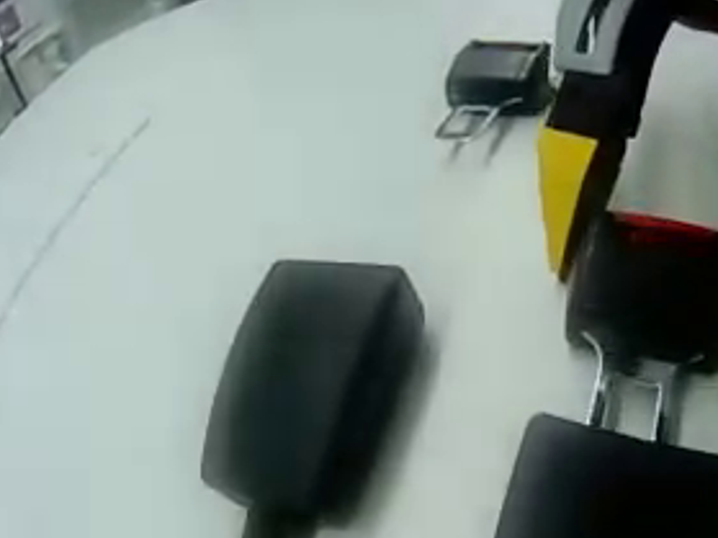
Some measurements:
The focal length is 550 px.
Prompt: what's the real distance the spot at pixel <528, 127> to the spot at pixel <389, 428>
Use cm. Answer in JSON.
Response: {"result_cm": 16.7}

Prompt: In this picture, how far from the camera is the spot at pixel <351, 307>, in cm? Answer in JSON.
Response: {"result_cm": 15.6}

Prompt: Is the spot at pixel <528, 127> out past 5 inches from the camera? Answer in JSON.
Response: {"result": true}

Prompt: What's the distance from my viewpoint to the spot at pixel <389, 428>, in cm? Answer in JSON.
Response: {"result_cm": 15.6}

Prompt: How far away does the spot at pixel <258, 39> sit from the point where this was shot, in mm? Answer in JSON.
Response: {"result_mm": 492}

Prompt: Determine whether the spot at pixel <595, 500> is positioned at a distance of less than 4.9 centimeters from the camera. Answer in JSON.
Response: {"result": false}

